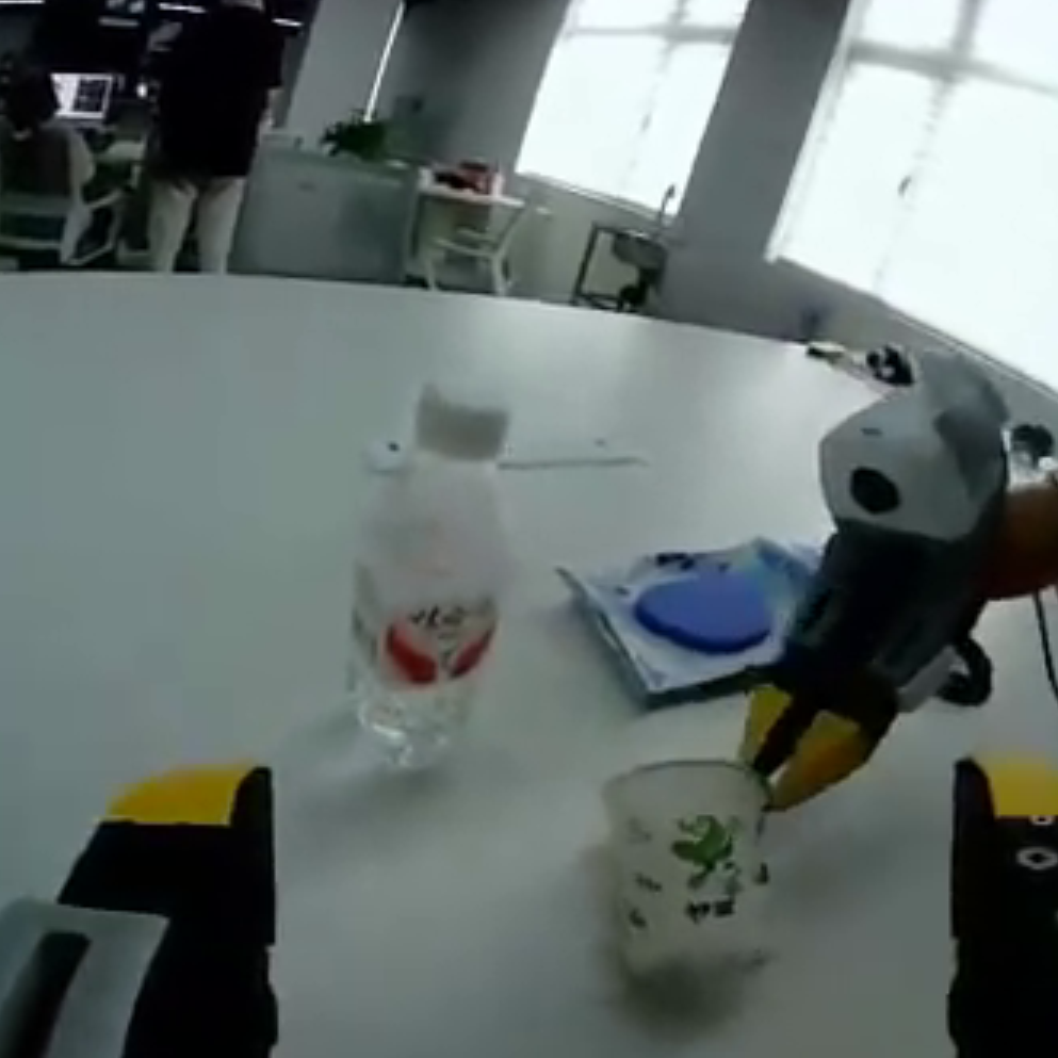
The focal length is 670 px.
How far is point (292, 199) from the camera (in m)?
1.412
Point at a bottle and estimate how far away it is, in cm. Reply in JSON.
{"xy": [433, 564], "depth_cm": 23.1}
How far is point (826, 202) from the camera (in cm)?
278.4
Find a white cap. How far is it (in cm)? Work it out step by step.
Pixel: (452, 426)
Edge pixels: (418, 414), (504, 439)
Apparent span = √((504 - 418)² + (439 - 414)²) = 90 px
True span ≈ 3.1 cm
Depth = focal length · true span / apparent span = 670 · 3.1 / 90 = 23.1 cm
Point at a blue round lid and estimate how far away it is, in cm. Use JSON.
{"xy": [707, 612], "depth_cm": 45.3}
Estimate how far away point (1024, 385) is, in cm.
216.0
